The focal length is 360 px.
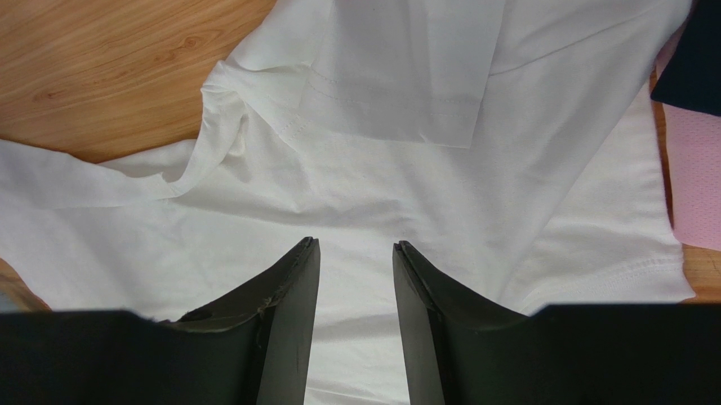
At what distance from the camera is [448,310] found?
7.4 centimetres

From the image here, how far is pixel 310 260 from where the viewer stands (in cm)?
12.5

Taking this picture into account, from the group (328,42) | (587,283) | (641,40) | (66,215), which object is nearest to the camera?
(641,40)

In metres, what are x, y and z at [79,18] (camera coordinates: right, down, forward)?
(-0.165, -0.109, 0.214)

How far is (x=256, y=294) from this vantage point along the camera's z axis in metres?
0.087

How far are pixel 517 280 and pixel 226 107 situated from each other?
0.204m

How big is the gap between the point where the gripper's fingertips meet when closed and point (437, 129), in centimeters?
7.5

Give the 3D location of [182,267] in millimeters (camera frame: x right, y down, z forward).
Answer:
(-162, 62, 337)

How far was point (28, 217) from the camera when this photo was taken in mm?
380

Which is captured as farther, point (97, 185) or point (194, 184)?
point (97, 185)

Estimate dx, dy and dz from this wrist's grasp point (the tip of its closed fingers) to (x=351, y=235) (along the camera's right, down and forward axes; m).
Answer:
(-0.002, 0.006, 0.095)

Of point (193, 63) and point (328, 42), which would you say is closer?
point (328, 42)

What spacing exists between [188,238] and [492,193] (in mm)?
246

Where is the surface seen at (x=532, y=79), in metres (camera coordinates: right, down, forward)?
(0.076, -0.053, 0.156)

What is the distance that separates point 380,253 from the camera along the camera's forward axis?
0.244 meters

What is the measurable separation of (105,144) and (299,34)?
7.58 inches

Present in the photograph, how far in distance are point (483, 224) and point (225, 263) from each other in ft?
0.708

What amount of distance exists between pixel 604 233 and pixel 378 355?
206 mm

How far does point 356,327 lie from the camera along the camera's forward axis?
0.302 m

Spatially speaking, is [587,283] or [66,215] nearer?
[587,283]

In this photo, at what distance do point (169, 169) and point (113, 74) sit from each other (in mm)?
70

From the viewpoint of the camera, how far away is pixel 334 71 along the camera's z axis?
0.182 metres

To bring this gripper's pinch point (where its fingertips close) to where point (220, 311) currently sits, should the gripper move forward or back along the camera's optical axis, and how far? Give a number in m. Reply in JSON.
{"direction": "back", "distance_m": 0.075}

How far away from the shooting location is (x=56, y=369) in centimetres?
3.1

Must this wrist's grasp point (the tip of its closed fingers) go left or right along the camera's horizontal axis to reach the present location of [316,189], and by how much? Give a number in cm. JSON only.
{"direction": "left", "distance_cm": 2.4}

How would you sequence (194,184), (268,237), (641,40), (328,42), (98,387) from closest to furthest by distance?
(98,387), (641,40), (328,42), (194,184), (268,237)

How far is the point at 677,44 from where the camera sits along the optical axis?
11.8 cm
